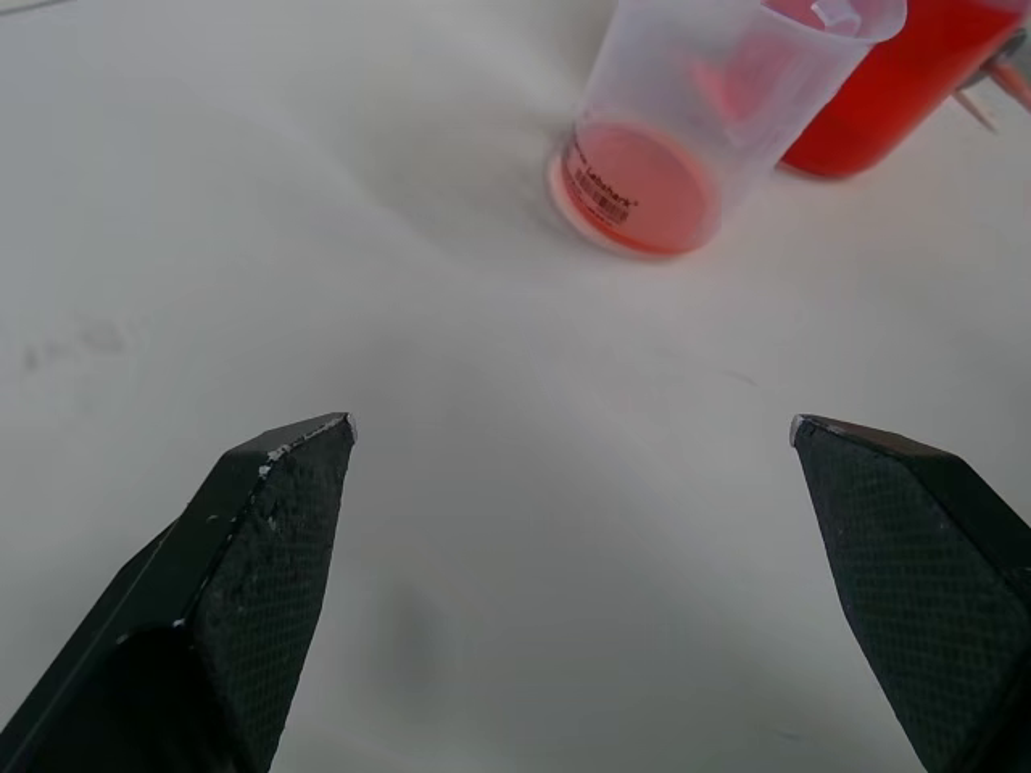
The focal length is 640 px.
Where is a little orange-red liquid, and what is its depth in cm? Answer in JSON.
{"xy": [635, 186], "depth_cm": 19.6}
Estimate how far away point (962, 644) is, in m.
0.063
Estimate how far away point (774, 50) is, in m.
0.155
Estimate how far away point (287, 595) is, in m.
0.074
